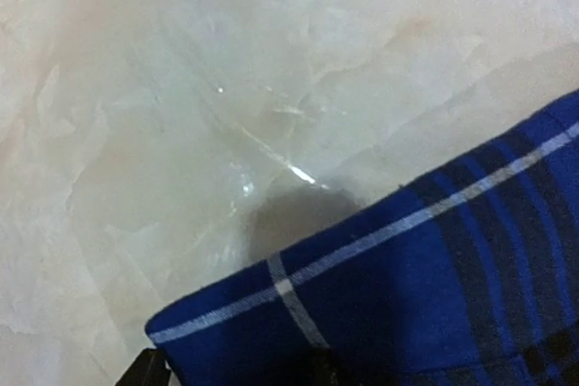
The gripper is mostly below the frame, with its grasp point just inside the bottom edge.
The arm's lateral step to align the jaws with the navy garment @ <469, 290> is 53mm to the right.
